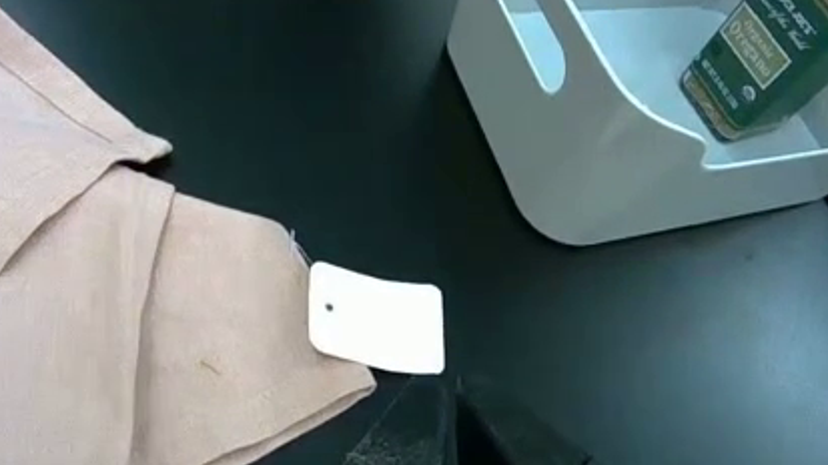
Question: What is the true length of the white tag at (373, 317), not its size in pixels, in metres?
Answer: Roughly 0.047 m.

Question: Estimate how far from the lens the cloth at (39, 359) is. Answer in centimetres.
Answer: Looks like 18.2 cm.

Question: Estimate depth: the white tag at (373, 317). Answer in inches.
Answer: Roughly 8.8 in.

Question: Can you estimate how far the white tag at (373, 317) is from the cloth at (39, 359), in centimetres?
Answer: Roughly 10.2 cm in a straight line.

